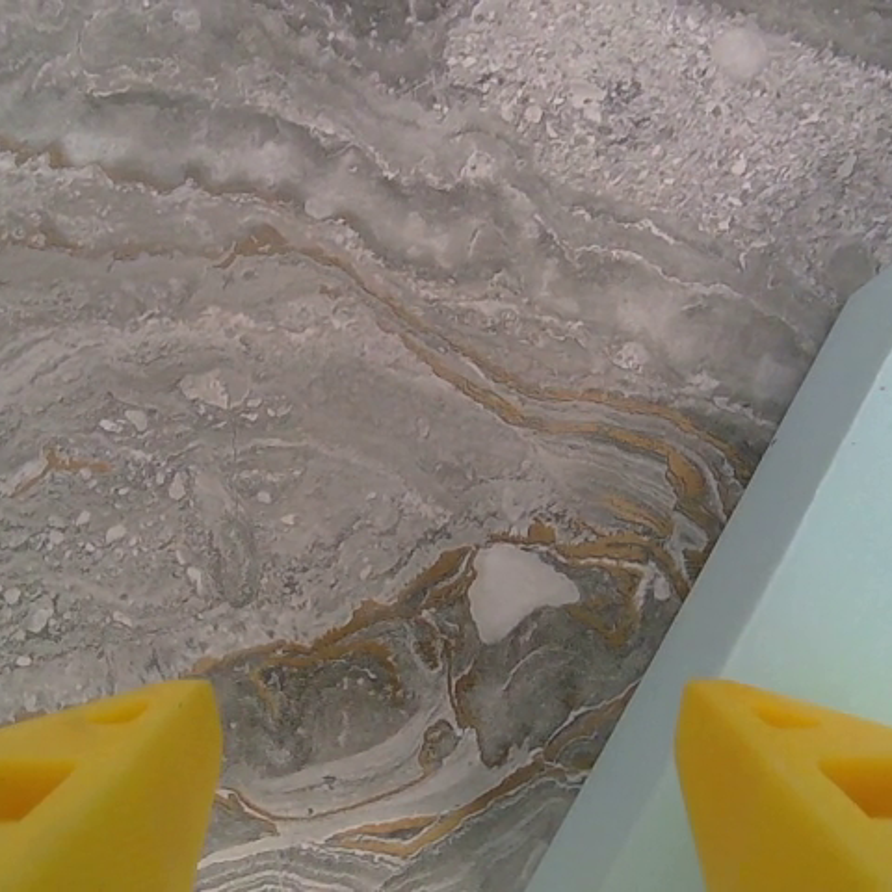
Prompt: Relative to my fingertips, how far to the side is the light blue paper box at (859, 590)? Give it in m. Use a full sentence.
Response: Centering the tool tip on the light blue paper box calls for a sideways translation of 0.059 m to the right.

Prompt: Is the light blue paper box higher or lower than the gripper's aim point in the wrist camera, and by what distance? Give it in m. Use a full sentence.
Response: The vertical component of the light blue paper box's offset from the gripper axis, in the wrist image, is 0.009 m up.

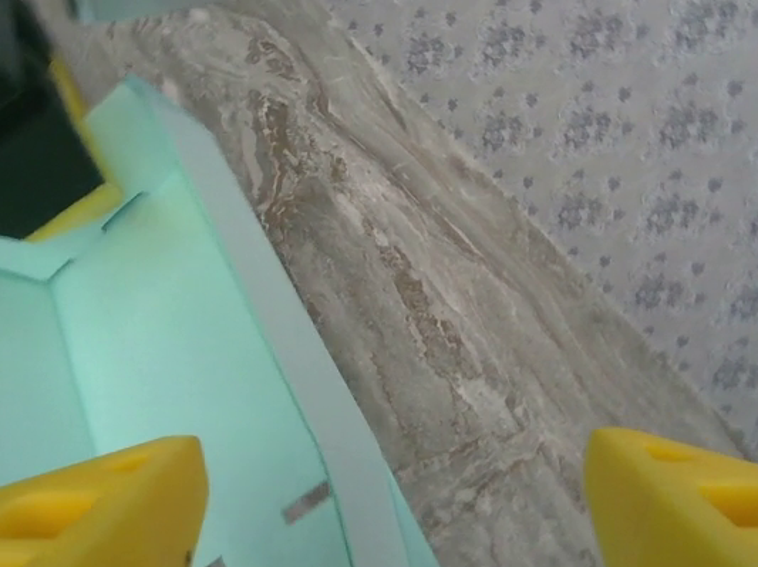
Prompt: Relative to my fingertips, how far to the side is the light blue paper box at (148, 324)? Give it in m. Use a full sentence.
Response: Centering the tool tip on the light blue paper box calls for a sideways translation of 0.093 m to the left.

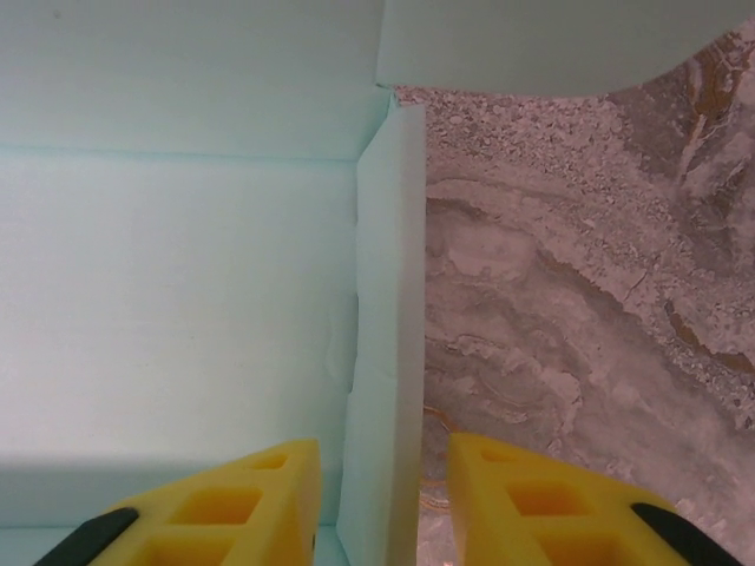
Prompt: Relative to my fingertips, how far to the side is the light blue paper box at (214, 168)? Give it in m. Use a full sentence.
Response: Centering the tool tip on the light blue paper box calls for a sideways translation of 0.045 m to the left.

